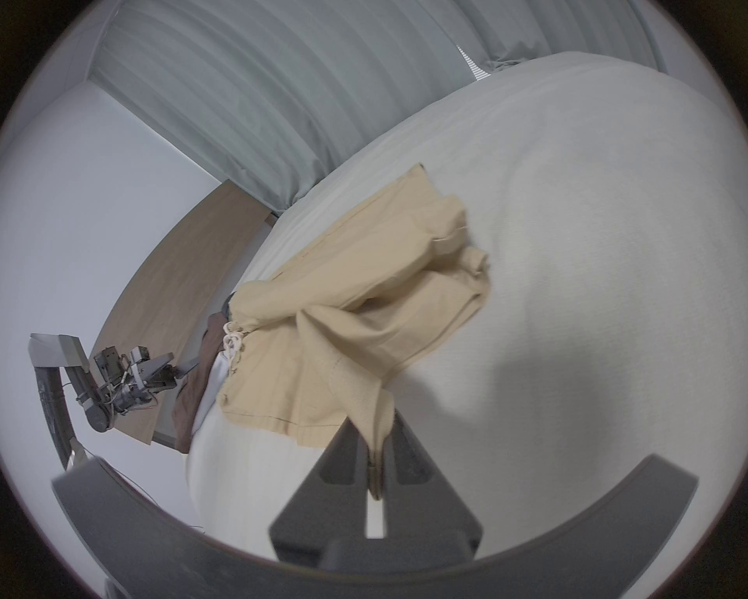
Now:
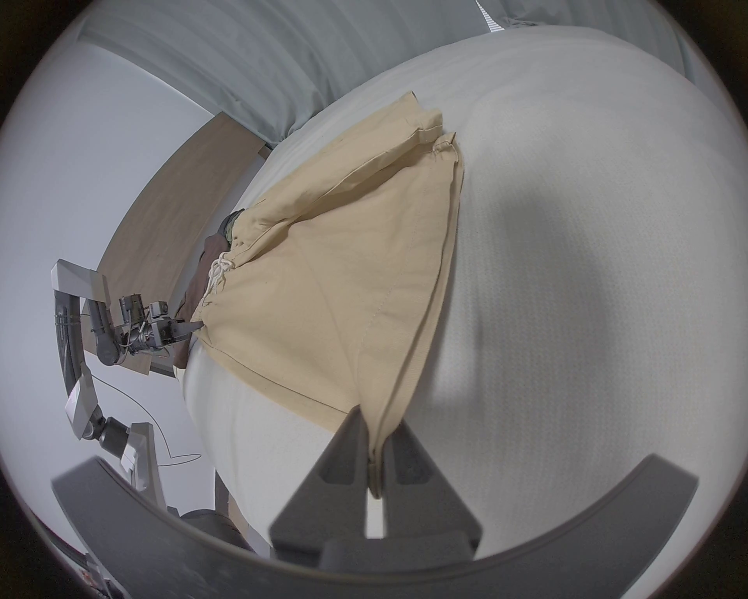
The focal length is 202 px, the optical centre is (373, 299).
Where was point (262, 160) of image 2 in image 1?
[268, 228]
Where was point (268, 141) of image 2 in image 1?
[273, 209]
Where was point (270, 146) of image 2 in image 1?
[276, 214]
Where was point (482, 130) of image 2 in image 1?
[529, 234]
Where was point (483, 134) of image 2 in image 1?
[532, 241]
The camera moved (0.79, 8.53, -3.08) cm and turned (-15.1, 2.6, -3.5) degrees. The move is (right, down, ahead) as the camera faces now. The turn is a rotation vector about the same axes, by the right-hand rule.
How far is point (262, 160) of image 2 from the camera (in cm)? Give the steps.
Match in image 1: (268, 228)
Lens distortion: too large to triangulate
Estimated depth ~ 105.6 cm
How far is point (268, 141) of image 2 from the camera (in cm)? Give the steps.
Match in image 1: (273, 209)
Lens distortion: too large to triangulate
Estimated depth ~ 103.7 cm
